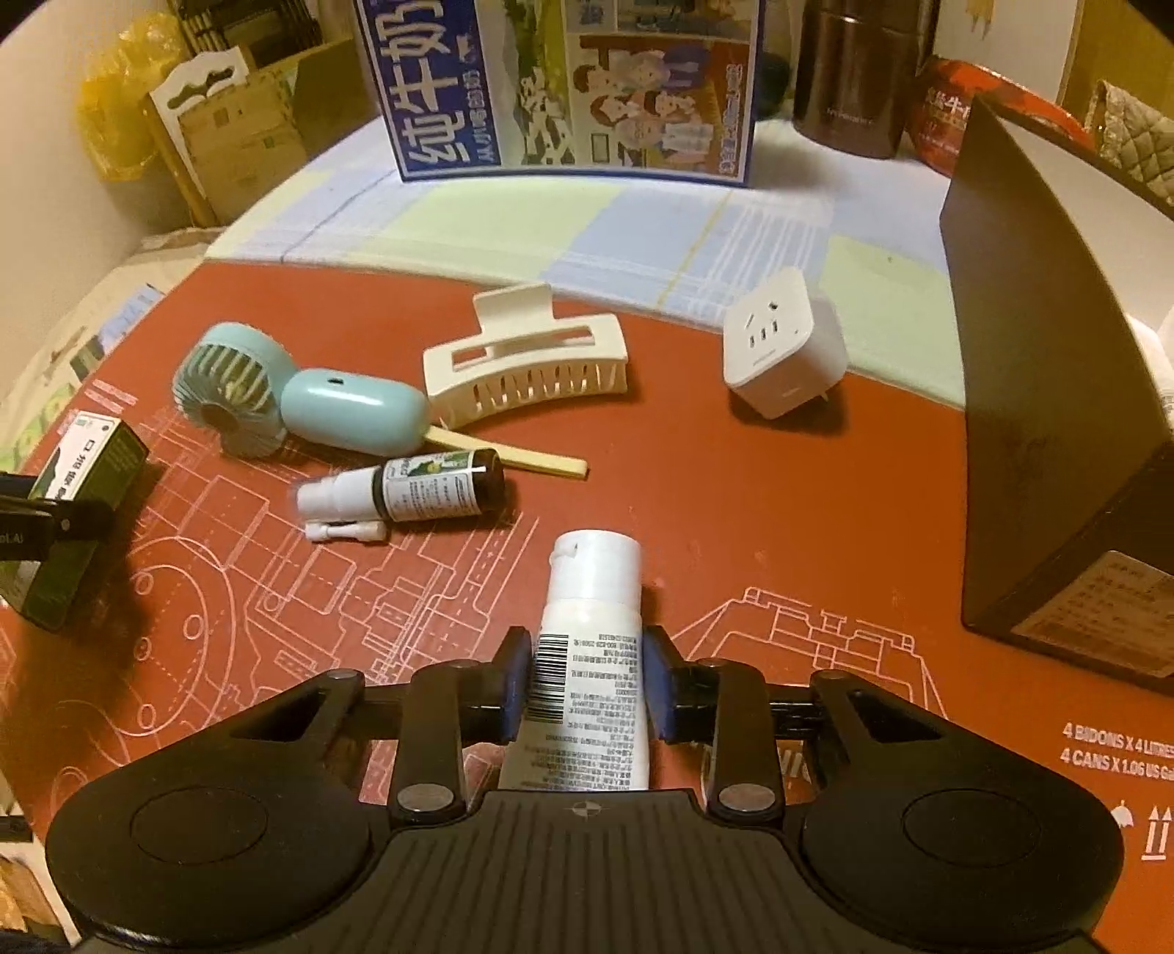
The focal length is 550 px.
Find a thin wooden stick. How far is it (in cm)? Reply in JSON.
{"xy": [529, 456], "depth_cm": 21.8}
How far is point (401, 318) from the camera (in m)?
0.282
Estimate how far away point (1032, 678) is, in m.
0.153
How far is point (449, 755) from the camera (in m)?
0.067
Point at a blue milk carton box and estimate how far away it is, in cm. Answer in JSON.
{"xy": [573, 88], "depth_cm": 29.4}
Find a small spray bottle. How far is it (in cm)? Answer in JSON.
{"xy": [412, 487], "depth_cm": 19.2}
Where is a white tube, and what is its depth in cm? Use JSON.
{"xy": [591, 638], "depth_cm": 12.8}
